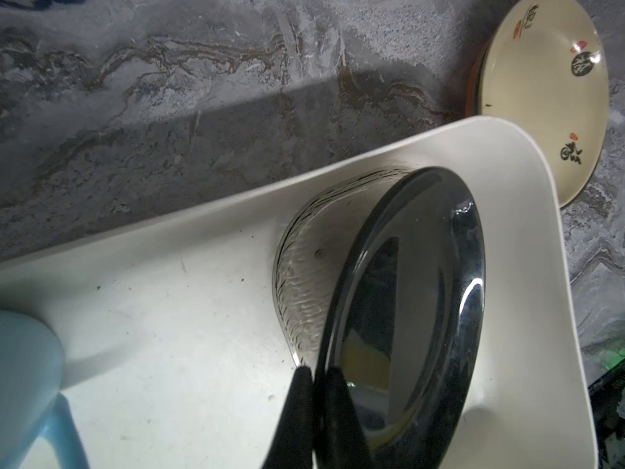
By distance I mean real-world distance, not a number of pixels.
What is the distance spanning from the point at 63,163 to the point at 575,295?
42.8cm

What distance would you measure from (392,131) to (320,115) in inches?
2.27

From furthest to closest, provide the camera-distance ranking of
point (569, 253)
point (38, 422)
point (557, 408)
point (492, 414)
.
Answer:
point (569, 253) > point (492, 414) > point (557, 408) > point (38, 422)

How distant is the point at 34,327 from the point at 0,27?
143 millimetres

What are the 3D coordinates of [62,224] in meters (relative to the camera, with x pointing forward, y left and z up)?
(0.159, 0.137, 0.005)

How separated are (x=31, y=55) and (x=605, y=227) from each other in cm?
47.7

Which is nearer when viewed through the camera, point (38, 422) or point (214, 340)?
point (38, 422)

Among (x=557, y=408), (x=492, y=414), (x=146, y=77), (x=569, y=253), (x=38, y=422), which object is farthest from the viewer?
(x=569, y=253)

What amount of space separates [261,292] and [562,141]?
285 millimetres

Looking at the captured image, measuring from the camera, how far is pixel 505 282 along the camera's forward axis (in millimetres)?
199

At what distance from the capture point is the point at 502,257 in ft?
0.634

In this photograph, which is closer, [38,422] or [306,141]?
[38,422]

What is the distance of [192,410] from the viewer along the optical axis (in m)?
0.183

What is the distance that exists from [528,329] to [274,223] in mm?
188

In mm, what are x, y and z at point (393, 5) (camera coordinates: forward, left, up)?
(200, -60, 158)

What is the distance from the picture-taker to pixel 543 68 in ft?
0.742

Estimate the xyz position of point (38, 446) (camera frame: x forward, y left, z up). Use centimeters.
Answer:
(16.3, 14.9, -10.8)

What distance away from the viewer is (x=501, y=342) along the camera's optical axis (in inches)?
8.64

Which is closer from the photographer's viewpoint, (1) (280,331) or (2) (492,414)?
(1) (280,331)

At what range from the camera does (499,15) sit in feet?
0.748

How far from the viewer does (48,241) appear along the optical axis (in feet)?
0.520

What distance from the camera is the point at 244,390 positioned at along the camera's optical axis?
191 mm

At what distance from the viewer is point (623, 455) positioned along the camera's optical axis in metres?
0.291
